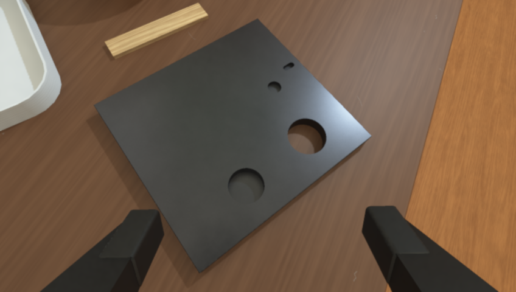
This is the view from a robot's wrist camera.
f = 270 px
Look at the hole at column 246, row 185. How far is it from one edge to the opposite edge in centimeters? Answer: 2.8
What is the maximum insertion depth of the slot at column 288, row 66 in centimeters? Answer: 0.4
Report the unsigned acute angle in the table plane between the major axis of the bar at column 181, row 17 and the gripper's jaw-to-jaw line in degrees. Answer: 33
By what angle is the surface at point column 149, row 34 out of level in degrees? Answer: 0
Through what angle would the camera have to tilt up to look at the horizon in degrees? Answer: 68
